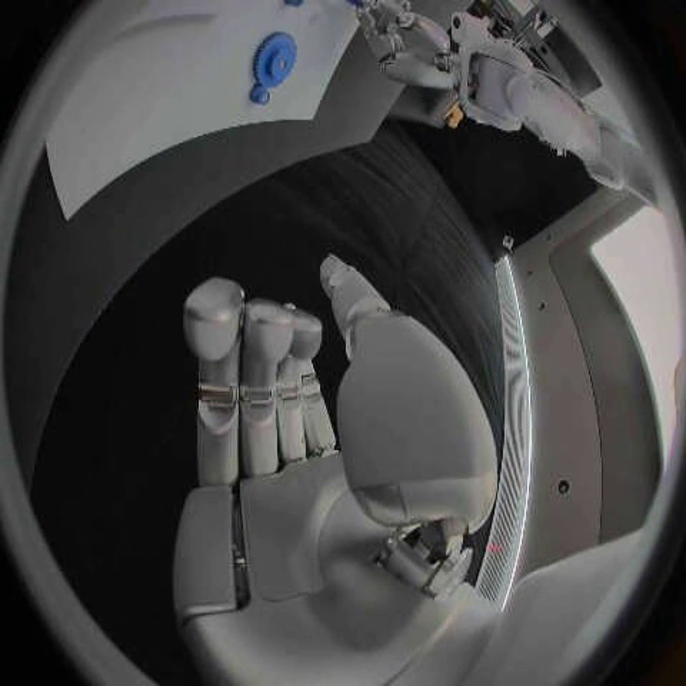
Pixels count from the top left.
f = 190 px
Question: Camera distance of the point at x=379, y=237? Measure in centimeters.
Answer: roughly 92.0 centimeters

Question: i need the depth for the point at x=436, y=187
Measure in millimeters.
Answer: roughly 1715 millimeters

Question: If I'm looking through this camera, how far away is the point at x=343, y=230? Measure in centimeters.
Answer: roughly 80.2 centimeters

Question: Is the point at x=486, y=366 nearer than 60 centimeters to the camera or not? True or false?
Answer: false

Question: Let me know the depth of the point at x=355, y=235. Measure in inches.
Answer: roughly 32.8 inches

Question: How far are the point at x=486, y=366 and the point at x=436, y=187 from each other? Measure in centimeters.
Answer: roughly 158.9 centimeters

